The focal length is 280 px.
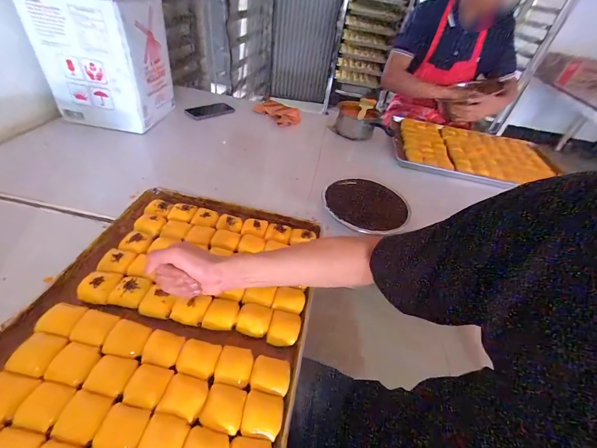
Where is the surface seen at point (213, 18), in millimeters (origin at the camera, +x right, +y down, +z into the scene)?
(-299, -725, 1003)

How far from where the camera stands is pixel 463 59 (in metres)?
1.283

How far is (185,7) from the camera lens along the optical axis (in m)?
1.358

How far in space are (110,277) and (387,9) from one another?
8.625 feet

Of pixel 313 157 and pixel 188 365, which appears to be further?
pixel 313 157

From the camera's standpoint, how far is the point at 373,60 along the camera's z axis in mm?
2267

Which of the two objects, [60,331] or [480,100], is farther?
[480,100]

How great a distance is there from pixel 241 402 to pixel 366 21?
2450 mm

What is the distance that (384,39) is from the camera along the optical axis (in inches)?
78.85

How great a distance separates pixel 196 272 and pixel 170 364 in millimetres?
128

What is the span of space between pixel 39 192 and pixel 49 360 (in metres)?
0.636

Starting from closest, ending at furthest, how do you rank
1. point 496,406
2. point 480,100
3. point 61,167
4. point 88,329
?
point 496,406 < point 88,329 < point 61,167 < point 480,100

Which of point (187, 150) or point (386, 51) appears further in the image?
point (386, 51)

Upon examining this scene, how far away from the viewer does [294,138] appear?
1054 mm

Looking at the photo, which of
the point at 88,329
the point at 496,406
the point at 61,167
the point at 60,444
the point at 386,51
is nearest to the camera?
the point at 60,444

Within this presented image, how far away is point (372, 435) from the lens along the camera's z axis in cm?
40.9

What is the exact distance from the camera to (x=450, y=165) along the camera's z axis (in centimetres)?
94.9

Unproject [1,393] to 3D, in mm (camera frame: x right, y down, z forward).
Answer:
(-350, 199, 334)

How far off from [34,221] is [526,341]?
2.773 ft

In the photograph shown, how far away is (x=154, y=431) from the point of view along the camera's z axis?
329 mm

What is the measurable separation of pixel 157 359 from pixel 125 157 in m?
0.715

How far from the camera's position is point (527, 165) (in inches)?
39.13

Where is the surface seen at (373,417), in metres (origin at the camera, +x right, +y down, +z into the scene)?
(0.112, 0.288, 0.424)
